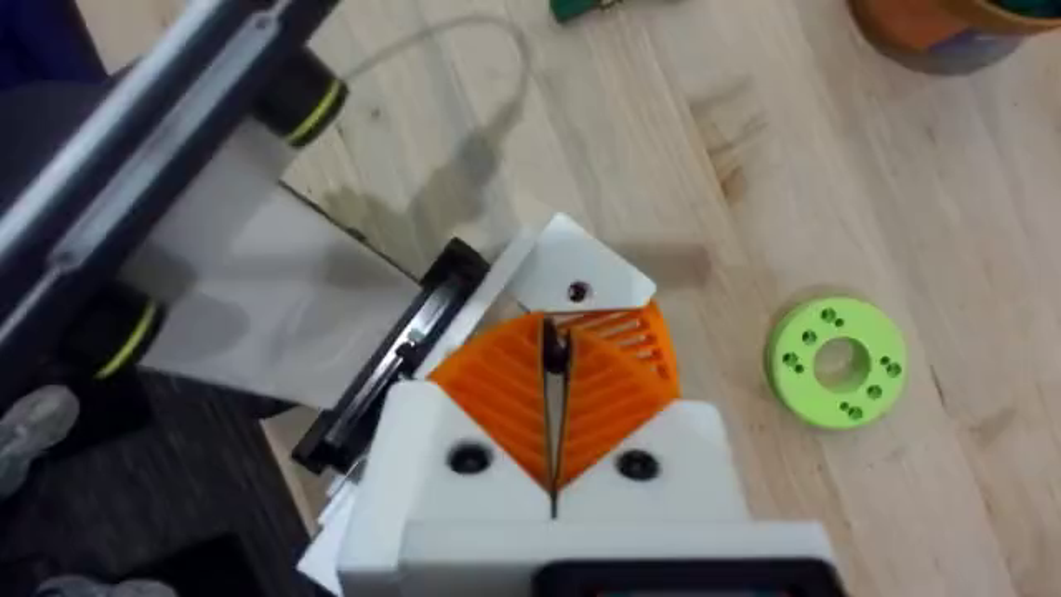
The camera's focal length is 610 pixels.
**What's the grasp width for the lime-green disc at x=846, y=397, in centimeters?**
9.2 cm

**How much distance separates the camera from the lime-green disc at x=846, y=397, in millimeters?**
404 mm

